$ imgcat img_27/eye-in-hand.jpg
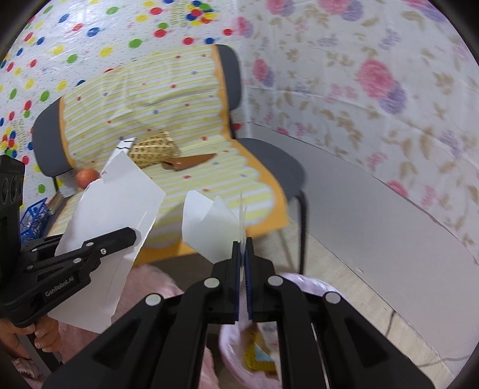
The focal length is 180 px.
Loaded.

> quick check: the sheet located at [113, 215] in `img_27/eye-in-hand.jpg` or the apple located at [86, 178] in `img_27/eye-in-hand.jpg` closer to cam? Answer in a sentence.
Between the apple located at [86, 178] in `img_27/eye-in-hand.jpg` and the sheet located at [113, 215] in `img_27/eye-in-hand.jpg`, the nearer to the camera turns out to be the sheet.
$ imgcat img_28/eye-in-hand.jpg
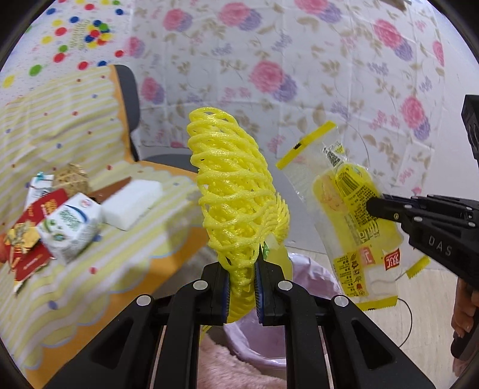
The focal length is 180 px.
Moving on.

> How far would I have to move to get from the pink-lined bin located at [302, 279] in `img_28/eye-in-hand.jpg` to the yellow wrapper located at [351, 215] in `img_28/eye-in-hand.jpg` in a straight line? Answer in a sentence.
The actual distance between the pink-lined bin located at [302, 279] in `img_28/eye-in-hand.jpg` and the yellow wrapper located at [351, 215] in `img_28/eye-in-hand.jpg` is close to 312 millimetres.
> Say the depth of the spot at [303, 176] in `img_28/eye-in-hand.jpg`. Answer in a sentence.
The camera depth at the spot at [303, 176] in `img_28/eye-in-hand.jpg` is 212 millimetres.
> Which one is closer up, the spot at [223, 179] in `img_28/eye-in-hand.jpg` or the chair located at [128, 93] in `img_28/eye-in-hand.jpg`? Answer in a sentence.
Of the chair located at [128, 93] in `img_28/eye-in-hand.jpg` and the spot at [223, 179] in `img_28/eye-in-hand.jpg`, the one nearer the lens is the spot at [223, 179] in `img_28/eye-in-hand.jpg`.
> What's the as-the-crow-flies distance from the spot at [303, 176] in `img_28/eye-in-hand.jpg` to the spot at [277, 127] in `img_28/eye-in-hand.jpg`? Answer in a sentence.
The distance separating the spot at [303, 176] in `img_28/eye-in-hand.jpg` and the spot at [277, 127] in `img_28/eye-in-hand.jpg` is roughly 396 millimetres.
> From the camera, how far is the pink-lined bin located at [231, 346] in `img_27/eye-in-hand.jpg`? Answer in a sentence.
The distance from the camera to the pink-lined bin located at [231, 346] in `img_27/eye-in-hand.jpg` is 286 millimetres.
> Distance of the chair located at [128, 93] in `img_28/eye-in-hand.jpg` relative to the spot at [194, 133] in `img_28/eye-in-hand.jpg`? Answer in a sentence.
The distance from the spot at [194, 133] in `img_28/eye-in-hand.jpg` to the chair located at [128, 93] in `img_28/eye-in-hand.jpg` is 544 millimetres.
